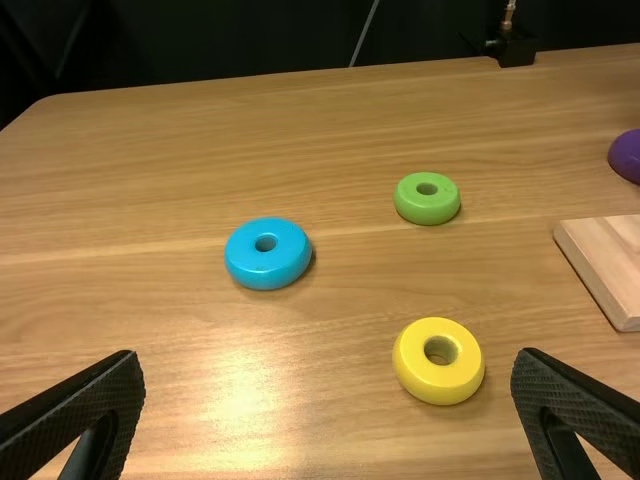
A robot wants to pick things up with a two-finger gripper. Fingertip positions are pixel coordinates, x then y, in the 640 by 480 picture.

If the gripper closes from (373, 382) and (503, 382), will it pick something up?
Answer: Yes

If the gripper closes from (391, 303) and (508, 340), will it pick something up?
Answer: No

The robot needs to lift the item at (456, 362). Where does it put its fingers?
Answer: [[376, 349], [500, 390]]

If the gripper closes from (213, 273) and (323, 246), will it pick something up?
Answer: Yes

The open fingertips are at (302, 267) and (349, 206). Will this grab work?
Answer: No

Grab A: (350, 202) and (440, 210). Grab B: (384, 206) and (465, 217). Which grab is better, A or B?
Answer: B

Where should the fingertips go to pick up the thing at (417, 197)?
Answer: [[380, 199], [472, 209]]

